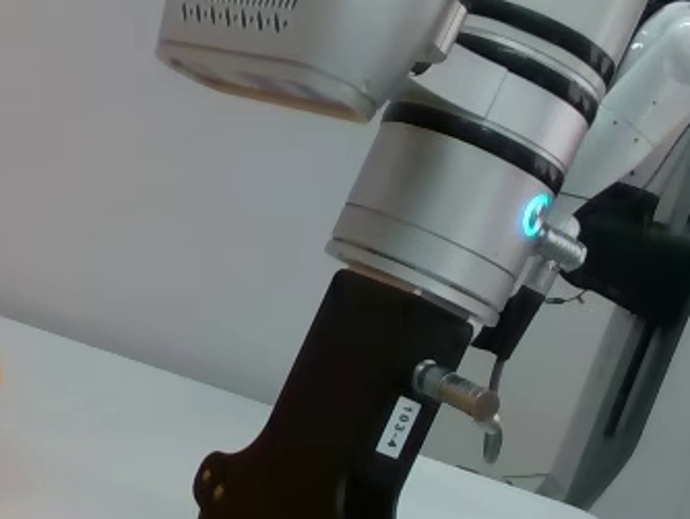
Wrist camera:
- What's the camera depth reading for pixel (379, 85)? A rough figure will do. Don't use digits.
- Thirty-two centimetres.
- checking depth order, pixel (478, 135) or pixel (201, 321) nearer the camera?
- Pixel (478, 135).
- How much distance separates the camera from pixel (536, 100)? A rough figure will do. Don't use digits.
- Thirty-four centimetres.
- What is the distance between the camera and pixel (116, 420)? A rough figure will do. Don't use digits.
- Sixty-six centimetres.
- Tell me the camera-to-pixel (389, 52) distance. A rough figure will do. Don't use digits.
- Thirty-two centimetres.
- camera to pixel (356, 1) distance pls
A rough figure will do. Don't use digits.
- Thirty-one centimetres.
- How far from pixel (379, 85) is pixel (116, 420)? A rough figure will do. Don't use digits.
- Thirty-nine centimetres.
